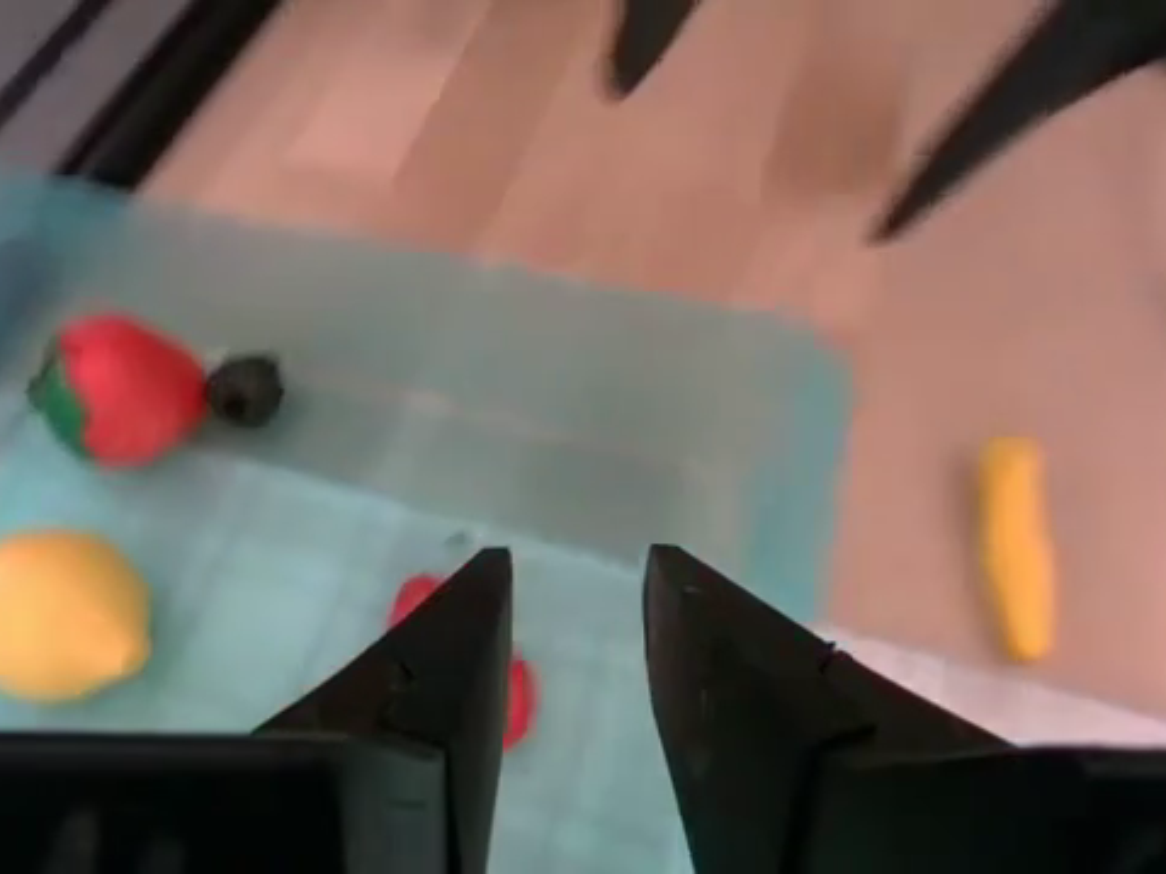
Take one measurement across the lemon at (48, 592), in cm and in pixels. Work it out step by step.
Actual span ~ 4.3 cm
Edges: (48, 530), (48, 700)
Span in the image = 700 - 530 = 170 px
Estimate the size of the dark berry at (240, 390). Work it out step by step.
Actual span ~ 2.3 cm
Edges: (207, 390), (282, 390)
Span in the image = 282 - 207 = 75 px
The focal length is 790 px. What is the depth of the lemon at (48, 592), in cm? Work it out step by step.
Depth = focal length * actual span / span in the image = 790 * 4.3 / 170 = 20.0 cm
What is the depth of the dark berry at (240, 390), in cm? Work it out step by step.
Depth = focal length * actual span / span in the image = 790 * 2.3 / 75 = 24.2 cm
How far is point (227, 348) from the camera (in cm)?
27.6
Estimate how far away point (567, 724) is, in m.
0.213
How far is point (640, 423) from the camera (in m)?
0.258
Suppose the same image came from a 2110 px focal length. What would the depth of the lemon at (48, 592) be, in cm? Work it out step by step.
Depth = focal length * actual span / span in the image = 2110 * 4.3 / 170 = 53.4 cm
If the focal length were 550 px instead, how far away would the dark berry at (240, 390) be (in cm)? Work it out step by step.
Depth = focal length * actual span / span in the image = 550 * 2.3 / 75 = 16.9 cm
